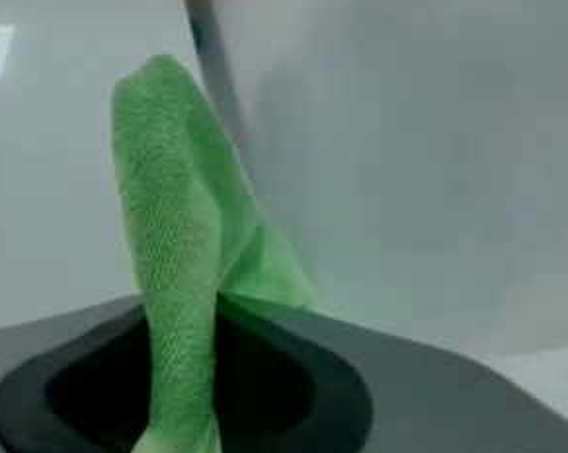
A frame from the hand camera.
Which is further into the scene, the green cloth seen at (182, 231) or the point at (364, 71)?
point at (364, 71)
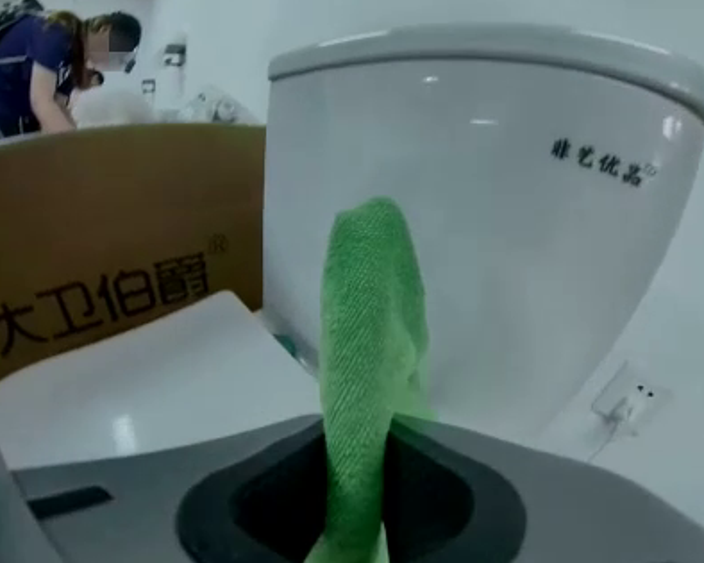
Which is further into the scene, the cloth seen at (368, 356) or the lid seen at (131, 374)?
lid
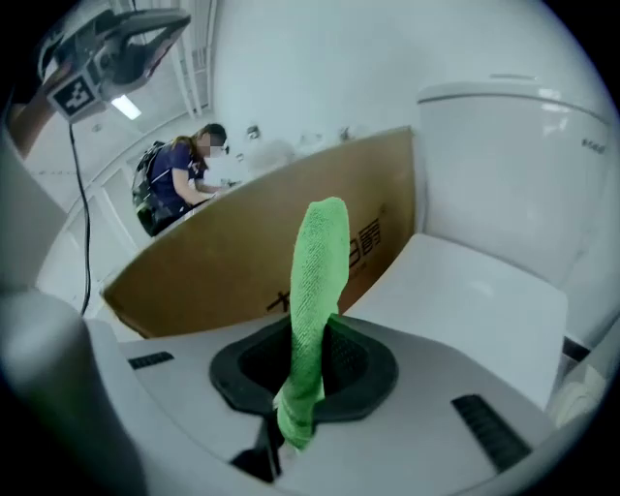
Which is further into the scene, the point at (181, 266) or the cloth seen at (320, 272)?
point at (181, 266)
